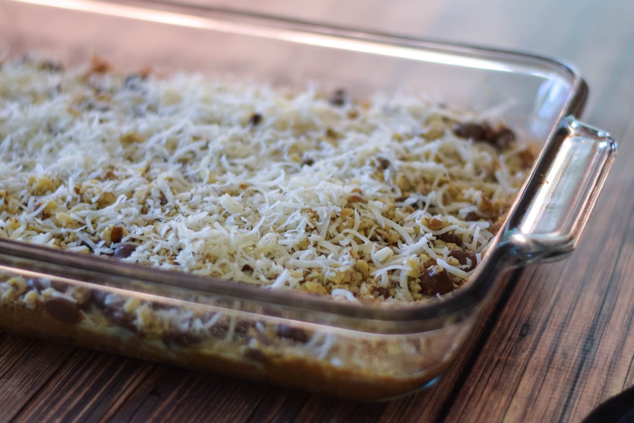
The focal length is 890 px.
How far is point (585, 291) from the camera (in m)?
0.32
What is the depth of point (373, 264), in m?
0.30
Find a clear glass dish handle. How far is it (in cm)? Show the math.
Pixel: (560, 193)
Edge pixels: (520, 264), (595, 129)
Span in the image = √((595 - 520)² + (264 - 129)²) = 154 px
True span ≈ 5.0 cm
Depth = focal length · true span / span in the image = 890 · 5.0 / 154 = 28.9 cm
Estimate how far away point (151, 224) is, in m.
0.31
